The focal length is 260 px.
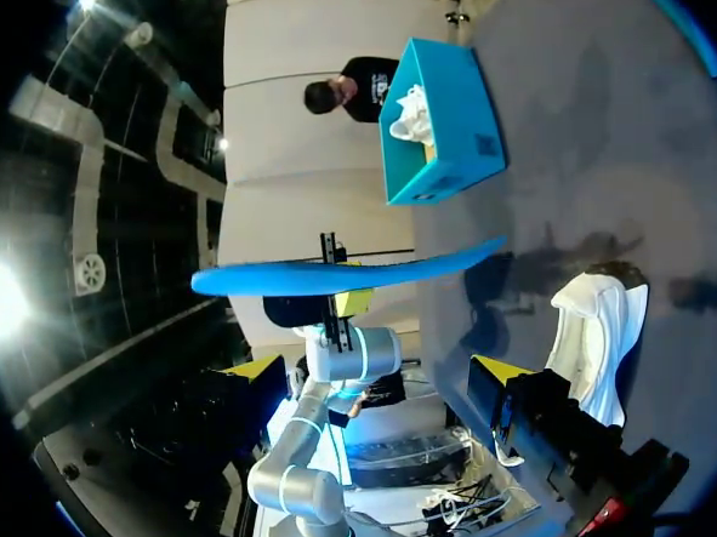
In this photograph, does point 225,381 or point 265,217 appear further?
point 265,217

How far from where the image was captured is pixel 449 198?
2.032 ft

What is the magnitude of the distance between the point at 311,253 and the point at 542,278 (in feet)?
4.885

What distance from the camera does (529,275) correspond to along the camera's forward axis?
1.165ft

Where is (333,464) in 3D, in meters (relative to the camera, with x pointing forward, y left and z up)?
(1.742, 0.260, -1.712)

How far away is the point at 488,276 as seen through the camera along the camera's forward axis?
483mm

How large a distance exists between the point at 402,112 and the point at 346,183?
4.018ft

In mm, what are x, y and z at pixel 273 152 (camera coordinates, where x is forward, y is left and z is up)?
(1720, 656, 875)

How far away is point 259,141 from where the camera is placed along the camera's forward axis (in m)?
1.670

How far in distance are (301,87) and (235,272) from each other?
78.67 inches

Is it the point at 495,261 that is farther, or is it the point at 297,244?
the point at 297,244

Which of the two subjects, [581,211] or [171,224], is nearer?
[581,211]

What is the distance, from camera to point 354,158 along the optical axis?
181.6 cm

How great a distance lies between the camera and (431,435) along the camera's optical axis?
2.099m

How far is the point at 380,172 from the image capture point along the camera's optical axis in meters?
1.854

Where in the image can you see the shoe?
(601, 333)

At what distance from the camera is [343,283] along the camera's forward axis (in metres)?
0.163

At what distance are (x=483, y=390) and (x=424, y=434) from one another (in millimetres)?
2692
